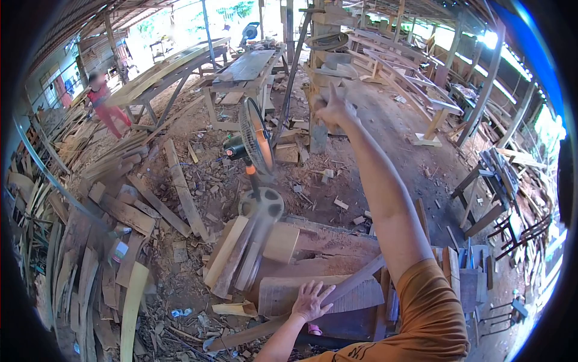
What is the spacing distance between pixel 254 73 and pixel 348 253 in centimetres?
166.4

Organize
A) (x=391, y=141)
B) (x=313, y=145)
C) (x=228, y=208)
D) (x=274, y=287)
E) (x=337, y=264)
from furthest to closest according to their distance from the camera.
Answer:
(x=391, y=141)
(x=313, y=145)
(x=228, y=208)
(x=337, y=264)
(x=274, y=287)

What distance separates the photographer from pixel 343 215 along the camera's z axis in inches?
58.45

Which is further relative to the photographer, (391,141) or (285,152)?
(391,141)

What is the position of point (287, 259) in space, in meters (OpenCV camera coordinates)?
(-0.008, 0.302, 0.682)

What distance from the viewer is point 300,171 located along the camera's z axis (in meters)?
1.749

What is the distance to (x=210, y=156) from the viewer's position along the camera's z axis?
74.26 inches

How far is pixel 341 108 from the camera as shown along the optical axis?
1.236 ft

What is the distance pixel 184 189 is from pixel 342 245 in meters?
1.493

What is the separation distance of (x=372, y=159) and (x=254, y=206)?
4.138ft

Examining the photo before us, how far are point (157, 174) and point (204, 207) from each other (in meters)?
0.793

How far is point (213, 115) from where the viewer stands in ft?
6.407

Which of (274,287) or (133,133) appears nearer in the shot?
(274,287)

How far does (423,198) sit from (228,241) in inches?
73.72

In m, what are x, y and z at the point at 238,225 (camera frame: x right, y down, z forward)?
(-0.213, 0.186, 0.750)

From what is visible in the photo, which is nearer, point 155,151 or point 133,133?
point 155,151

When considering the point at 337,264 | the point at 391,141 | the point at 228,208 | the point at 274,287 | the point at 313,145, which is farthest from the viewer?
the point at 391,141

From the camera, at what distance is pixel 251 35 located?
2192mm

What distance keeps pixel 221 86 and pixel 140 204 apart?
55.51 inches

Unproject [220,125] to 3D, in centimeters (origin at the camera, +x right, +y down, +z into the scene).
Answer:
(-84.7, -68.4, 208.9)

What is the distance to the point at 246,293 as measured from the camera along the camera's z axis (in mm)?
610

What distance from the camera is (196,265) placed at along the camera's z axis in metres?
1.281

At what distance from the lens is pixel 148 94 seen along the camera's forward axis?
1.636 meters
